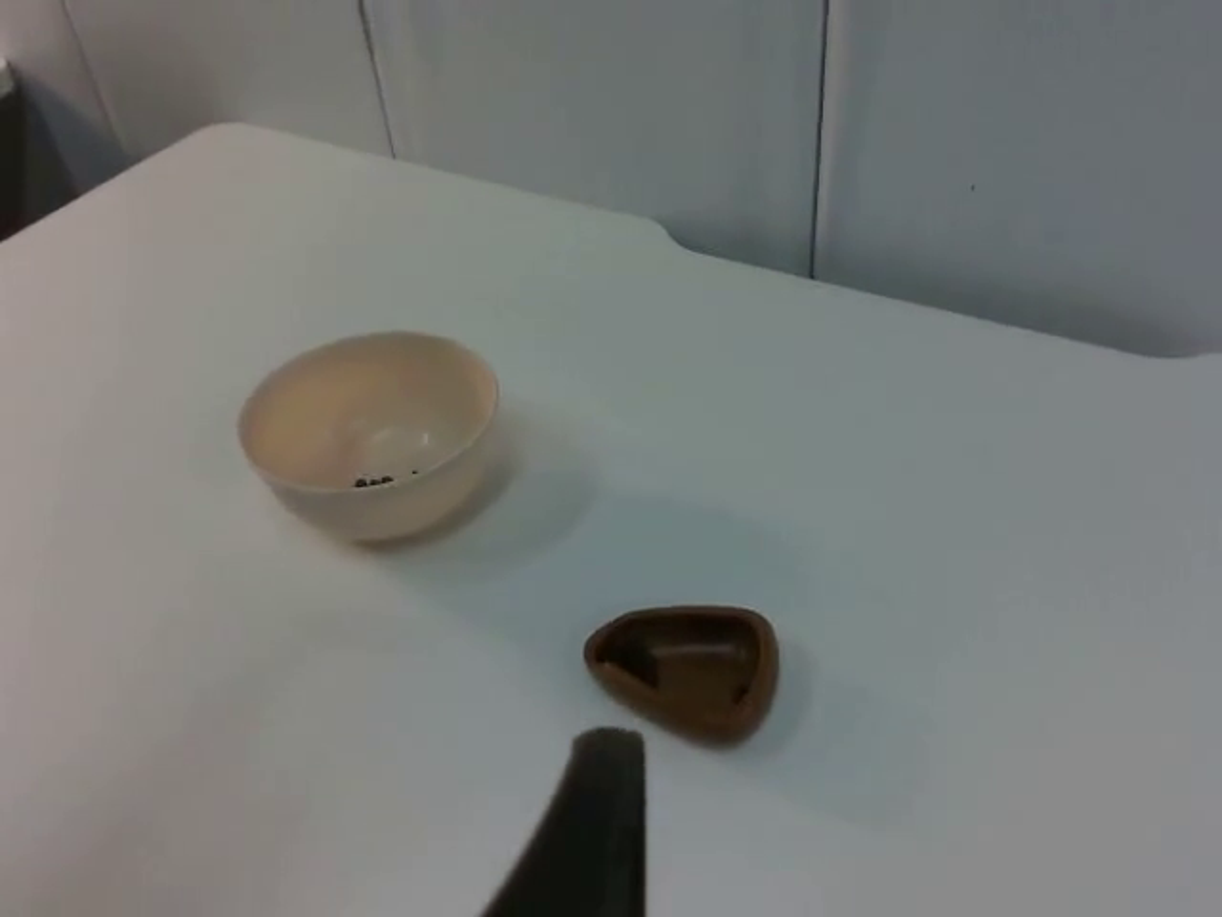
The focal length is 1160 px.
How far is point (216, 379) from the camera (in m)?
0.80
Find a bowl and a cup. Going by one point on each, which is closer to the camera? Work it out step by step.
Bowl: at (369, 432), depth ≈ 72.0 cm
Cup: at (684, 667), depth ≈ 57.8 cm
Compare the depths: 57.8 < 72.0
Closer to the camera: cup
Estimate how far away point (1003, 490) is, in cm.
66.6
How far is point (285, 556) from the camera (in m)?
0.67
